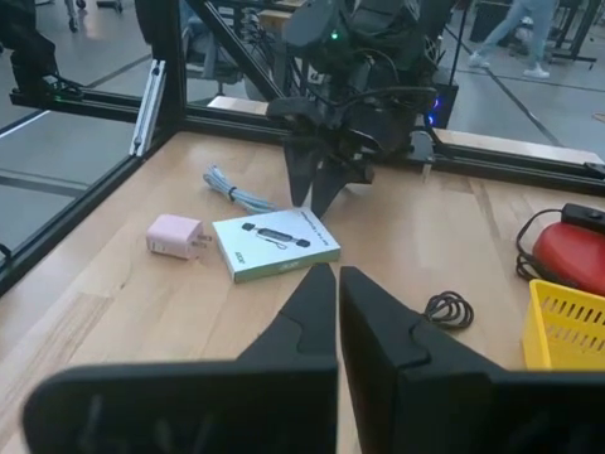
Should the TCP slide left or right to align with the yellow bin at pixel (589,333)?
Looks like right.
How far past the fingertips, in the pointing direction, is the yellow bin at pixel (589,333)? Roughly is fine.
Around 8 in forward.
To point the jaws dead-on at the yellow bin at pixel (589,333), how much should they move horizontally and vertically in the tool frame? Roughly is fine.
Move the gripper 9 in right and 6 in down.
